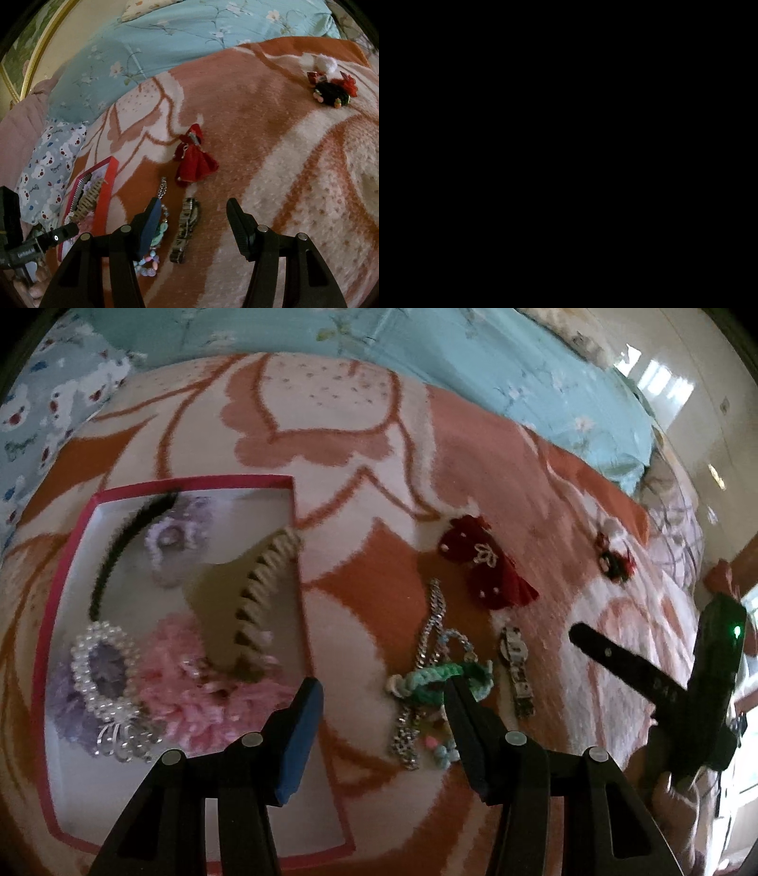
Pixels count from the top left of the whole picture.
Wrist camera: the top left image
- How much distance separates the camera from the watch near 187,227? Answer in millimetres. A rough figure will do.
- 161 millimeters
- the orange-and-white blanket near 272,142 further than 80 millimeters from cam
- yes
- Which is at a greater distance from the camera, point 231,53 or point 238,282?
- point 231,53
- How far back from the lens is point 108,107? Answer in millimetres. A rough figure will do.
- 494 millimeters
- Point 185,113 closer than 100 millimeters to the lens?
- no
- Estimate the distance from the camera to point 220,142. Answer in millimetres. A rough figure will do.
- 217 millimeters
- What's the camera's distance to point 89,83? Answer in millimetres. A rough figure will do.
- 404 millimeters
